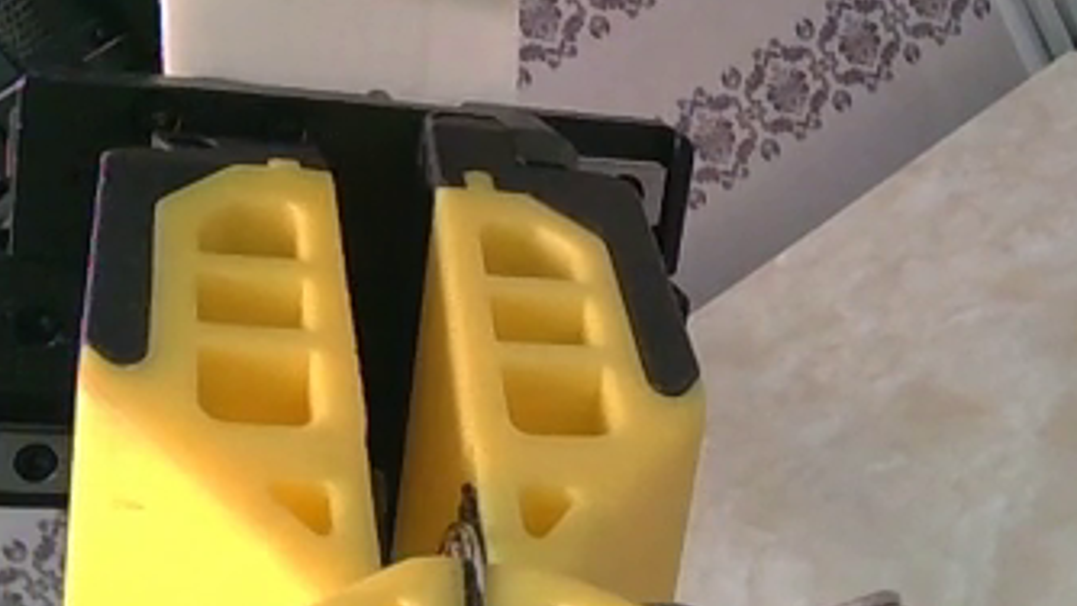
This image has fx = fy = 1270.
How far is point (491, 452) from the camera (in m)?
0.115
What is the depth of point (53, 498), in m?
0.180
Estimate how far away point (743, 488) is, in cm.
60.9
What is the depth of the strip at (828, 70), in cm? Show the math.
Physical span ≈ 6.7 cm
Endpoints: (797, 24), (851, 104)
Span in the image = √((851 - 797)² + (104 - 24)²) = 97 px
Distance from the camera = focal length · physical span / span in the image = 1270 · 6.7 / 97 = 87.7 cm
